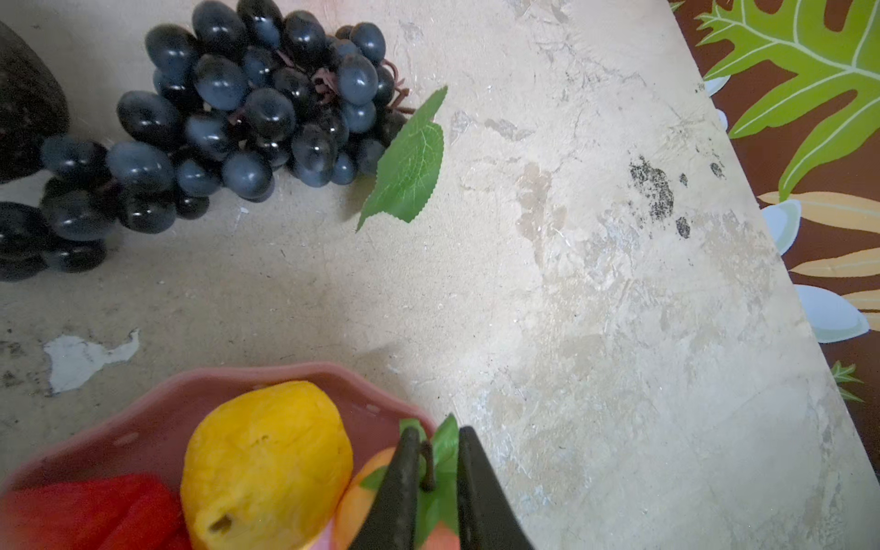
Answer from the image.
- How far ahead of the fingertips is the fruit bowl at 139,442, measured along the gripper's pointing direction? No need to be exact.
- I'd say 15 mm.
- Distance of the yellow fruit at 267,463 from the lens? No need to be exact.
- It's roughly 92 mm from the lens.
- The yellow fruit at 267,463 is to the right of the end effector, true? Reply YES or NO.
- NO
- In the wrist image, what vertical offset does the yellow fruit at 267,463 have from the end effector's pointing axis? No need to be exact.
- That's 1 mm down, gripper frame.
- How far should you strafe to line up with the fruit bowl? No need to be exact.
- Close to 113 mm to the left.
